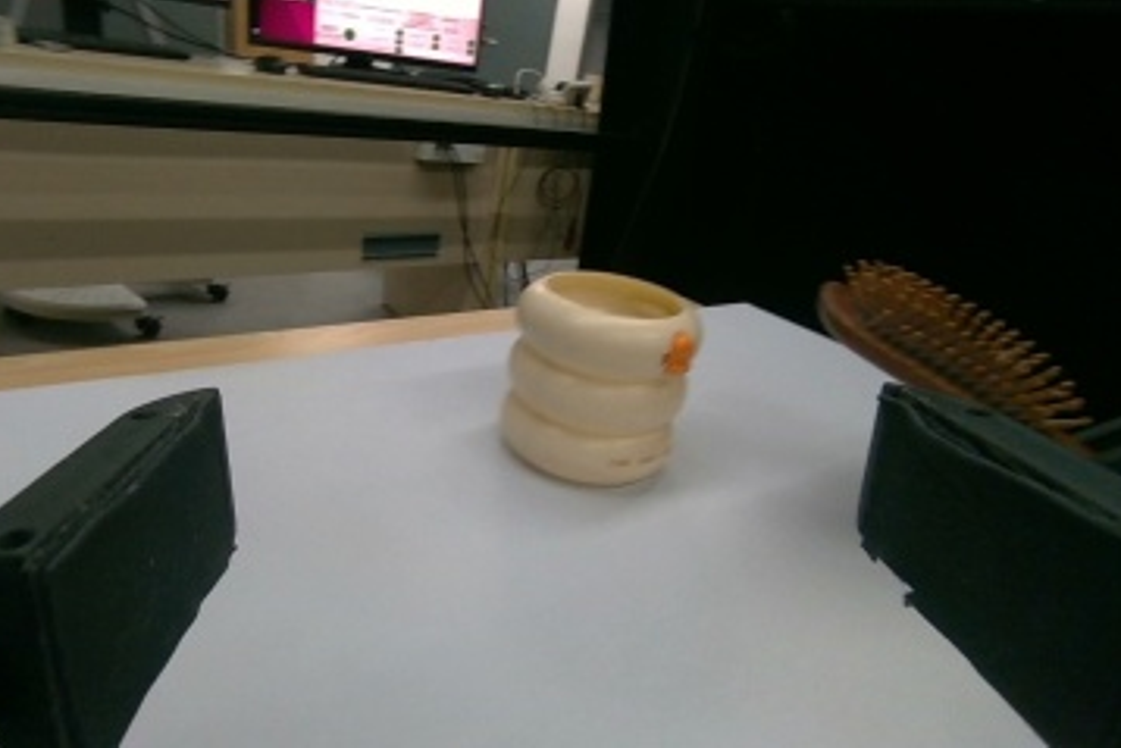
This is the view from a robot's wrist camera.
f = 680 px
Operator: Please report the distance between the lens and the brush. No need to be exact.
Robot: Maybe 32 centimeters.
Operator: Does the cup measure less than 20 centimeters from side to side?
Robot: Yes
